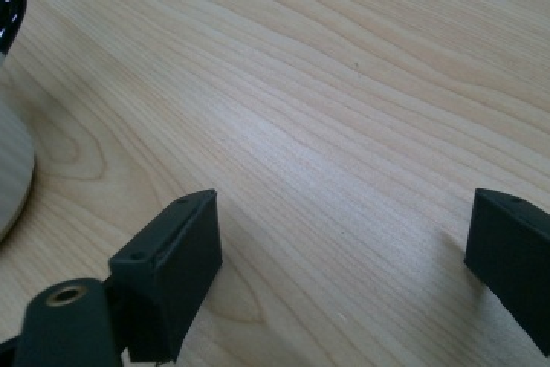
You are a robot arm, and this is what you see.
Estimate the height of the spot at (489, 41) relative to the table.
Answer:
0.0 cm
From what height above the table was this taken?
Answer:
10.6 cm
